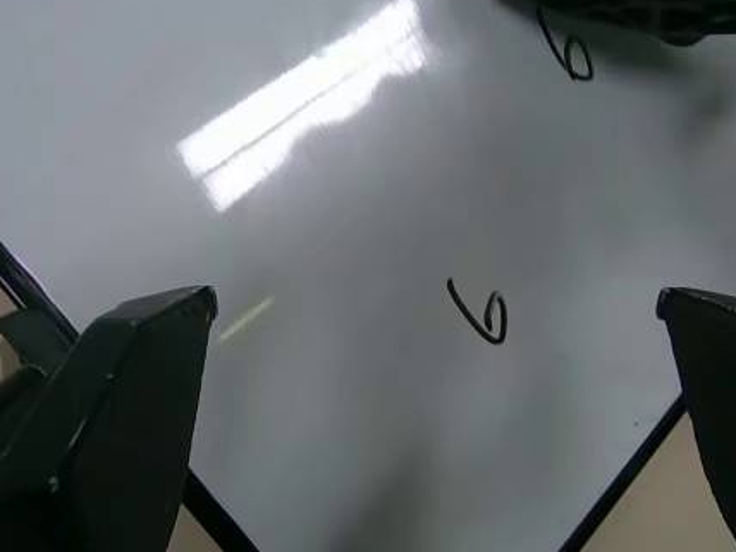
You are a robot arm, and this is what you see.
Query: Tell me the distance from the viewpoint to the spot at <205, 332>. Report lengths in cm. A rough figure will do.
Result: 10 cm
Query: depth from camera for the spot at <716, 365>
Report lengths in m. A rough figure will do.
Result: 0.09 m
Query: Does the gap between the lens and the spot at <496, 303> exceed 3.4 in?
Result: yes
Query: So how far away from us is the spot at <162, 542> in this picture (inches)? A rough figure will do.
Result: 3 in
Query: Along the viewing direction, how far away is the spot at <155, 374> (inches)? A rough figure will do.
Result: 3 in
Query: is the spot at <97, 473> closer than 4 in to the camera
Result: yes
